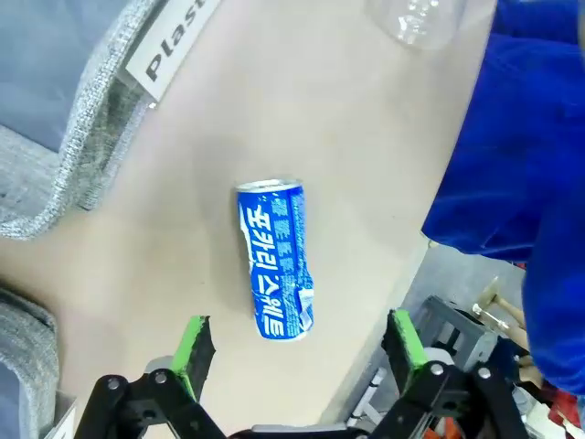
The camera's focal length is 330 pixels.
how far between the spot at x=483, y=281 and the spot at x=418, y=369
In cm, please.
About 218.5 centimetres apart.
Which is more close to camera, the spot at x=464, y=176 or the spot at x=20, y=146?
Looks like the spot at x=20, y=146.
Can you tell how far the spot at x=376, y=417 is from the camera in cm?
Estimated at 160.6 centimetres.
